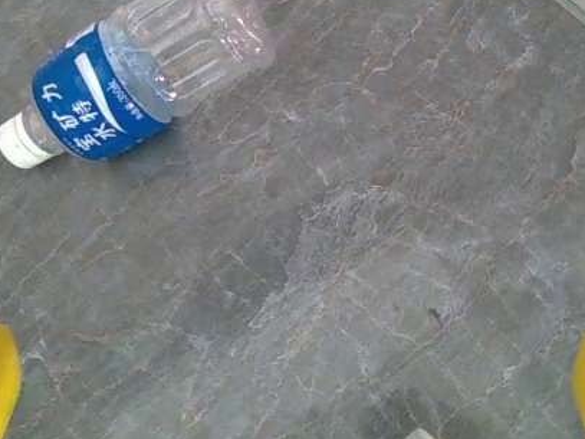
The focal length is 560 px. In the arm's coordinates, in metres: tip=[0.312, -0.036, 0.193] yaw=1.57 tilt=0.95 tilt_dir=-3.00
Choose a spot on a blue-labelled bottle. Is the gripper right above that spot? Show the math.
Blue-labelled bottle: pixel (137, 81)
Where the gripper would land: (374, 401)
Offset right in the image ~ -0.106 m
Offset up in the image ~ 0.145 m
Image right, in the arm's axes = (cos(yaw), sin(yaw)) = (cos(1.57), sin(1.57)) = (0.001, 1.000)
Image up, in the arm's axes = (-sin(yaw), cos(yaw)) = (-1.000, 0.001)
Move = offset right * image right + offset up * image up = -0.106 * (0.001, 1.000) + 0.145 * (-1.000, 0.001) = (-0.145, -0.106) m
Target = tip + move = (0.312, -0.036) + (-0.145, -0.106) = (0.167, -0.142) m
Distance to move = sqrt((-0.145)**2 + (-0.106)**2) = 0.180 m
Lined up (within 0.02 m)? 0.180 >= 0.02, so no
